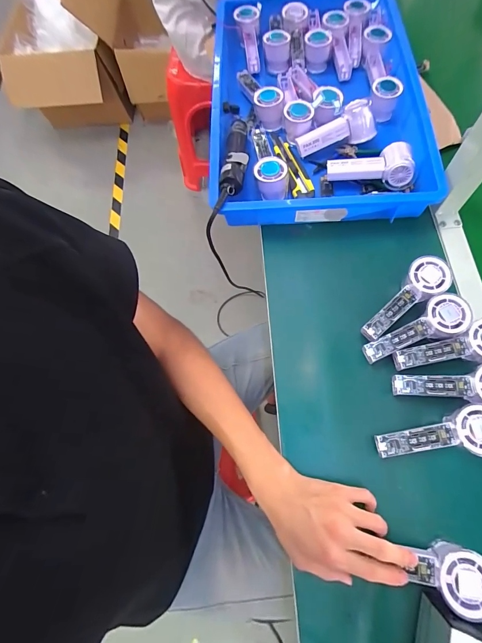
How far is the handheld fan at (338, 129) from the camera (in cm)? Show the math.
Edges: (298, 152), (373, 115)
Real size ≈ 15.1 cm
Size in the image = √((373 - 298)² + (152 - 115)²) = 84 px
Focal length ≈ 330 px
Distance from the camera = focal length · real size / size in the image = 330 · 15.1 / 84 = 59.3 cm
